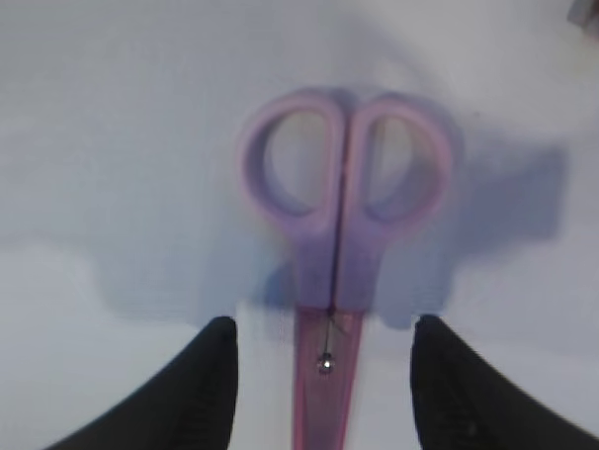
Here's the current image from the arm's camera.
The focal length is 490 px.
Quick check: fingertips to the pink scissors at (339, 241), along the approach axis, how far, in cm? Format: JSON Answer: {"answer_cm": 1.2}
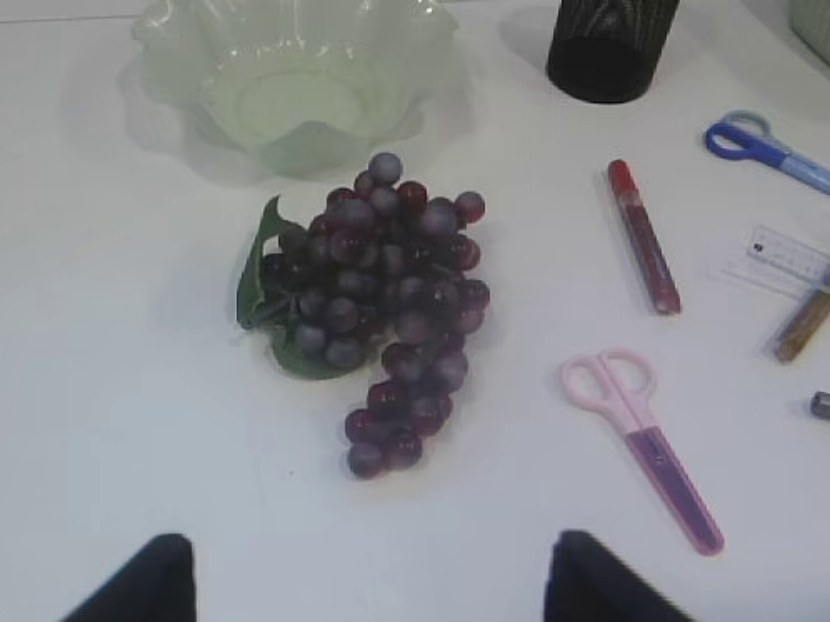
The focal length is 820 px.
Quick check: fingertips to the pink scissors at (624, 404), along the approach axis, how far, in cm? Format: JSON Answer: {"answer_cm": 29.5}
